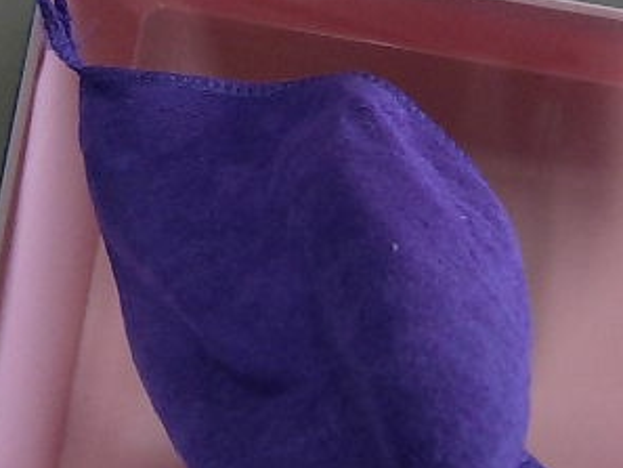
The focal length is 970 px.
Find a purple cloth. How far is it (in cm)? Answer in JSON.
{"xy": [315, 259], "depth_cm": 26.7}
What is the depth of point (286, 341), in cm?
27.2
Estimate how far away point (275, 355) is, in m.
0.27
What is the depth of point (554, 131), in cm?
43.7
